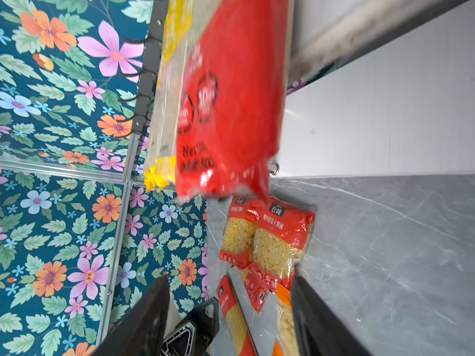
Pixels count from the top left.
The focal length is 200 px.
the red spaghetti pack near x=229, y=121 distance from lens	78 millimetres
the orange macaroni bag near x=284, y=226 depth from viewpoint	470 millimetres
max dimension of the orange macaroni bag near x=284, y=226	209 millimetres
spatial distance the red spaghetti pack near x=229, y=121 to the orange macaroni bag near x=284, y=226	437 millimetres
